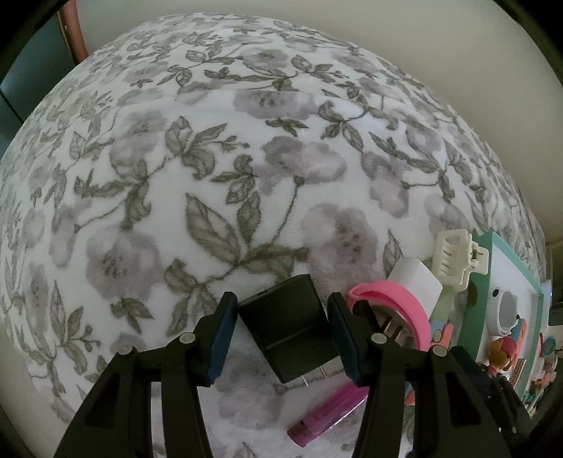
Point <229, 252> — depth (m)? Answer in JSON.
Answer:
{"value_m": 0.140}
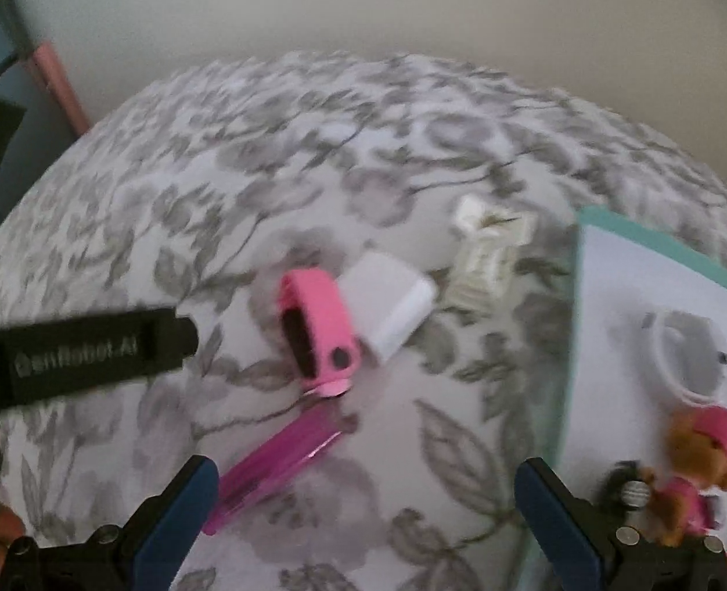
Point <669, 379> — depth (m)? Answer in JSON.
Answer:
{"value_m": 0.123}
